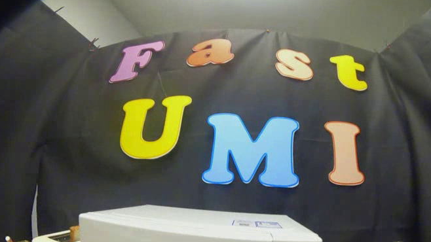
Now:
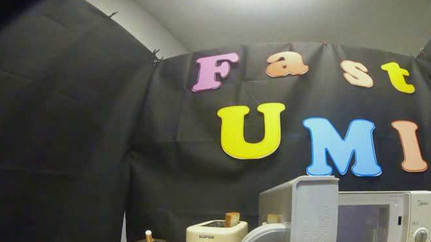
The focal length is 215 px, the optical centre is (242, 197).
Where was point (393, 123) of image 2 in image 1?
[328, 125]
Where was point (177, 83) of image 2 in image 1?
[98, 74]
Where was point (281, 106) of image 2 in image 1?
[187, 100]
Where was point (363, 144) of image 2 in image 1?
[279, 148]
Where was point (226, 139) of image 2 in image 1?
[125, 136]
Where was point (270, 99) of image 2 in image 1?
[179, 92]
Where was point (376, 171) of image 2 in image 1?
[292, 181]
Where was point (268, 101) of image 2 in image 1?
[177, 93]
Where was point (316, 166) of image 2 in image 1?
[214, 171]
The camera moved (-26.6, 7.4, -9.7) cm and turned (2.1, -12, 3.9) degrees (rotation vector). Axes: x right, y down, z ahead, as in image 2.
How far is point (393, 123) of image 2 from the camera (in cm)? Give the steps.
Same point in image 1: (328, 125)
Lens distortion: too large to triangulate
Estimated depth: about 79.5 cm
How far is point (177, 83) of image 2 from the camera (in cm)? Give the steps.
Same point in image 1: (98, 74)
Lens distortion: too large to triangulate
Estimated depth: about 104.6 cm
